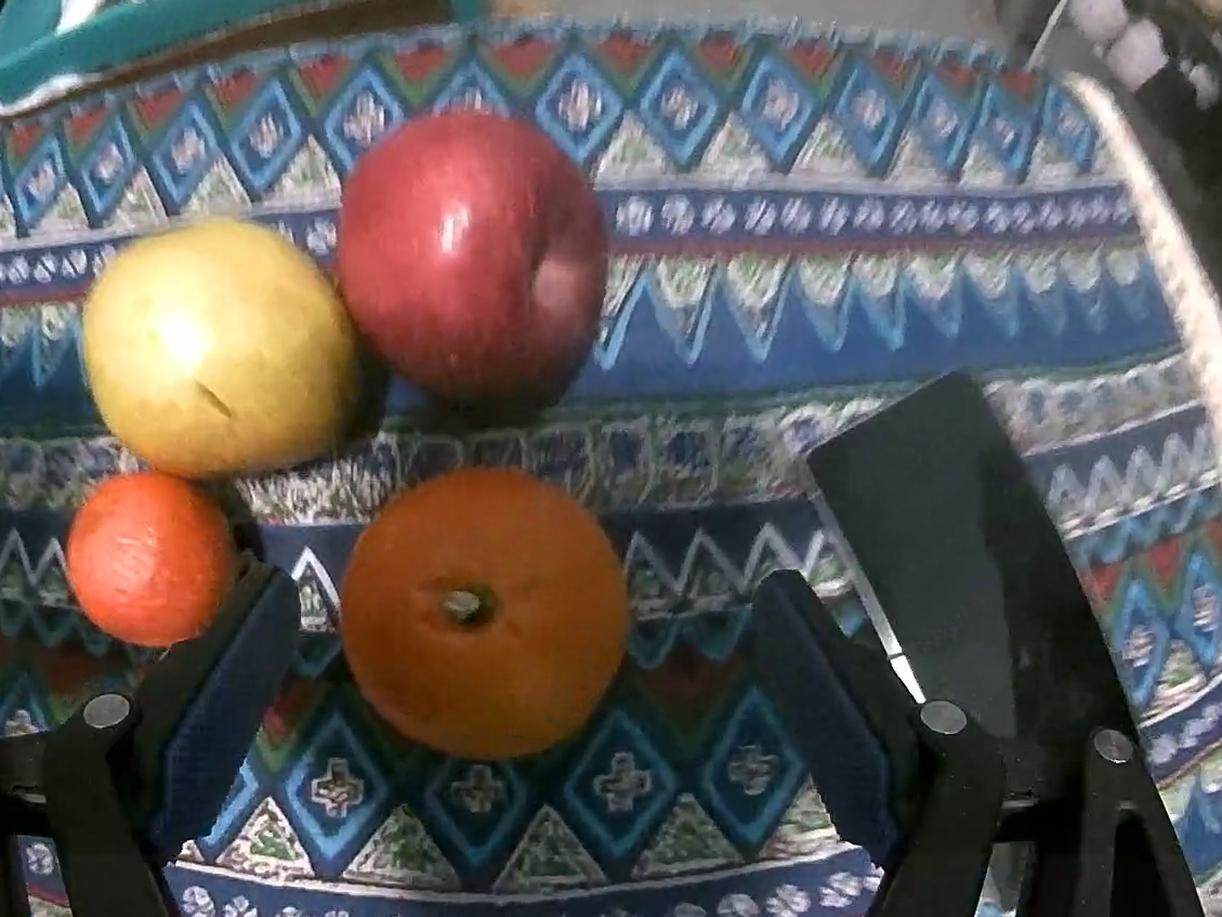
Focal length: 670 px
Camera distance of the bigger orange located at 482,593?
1. 65mm 2. 120mm
2. 120mm
How far should the jaws open to grab the bigger orange located at 482,593?
1. 35mm 2. 59mm 3. 100mm 4. 171mm
2. 59mm
open gripper how much for the red apple located at 470,227?
1. 65mm 2. 139mm
1. 65mm
Based on this photo, what's the distance between the bigger orange located at 482,593 and the yellow apple located at 217,340?
1. 78mm 2. 158mm 3. 19mm 4. 39mm
1. 78mm
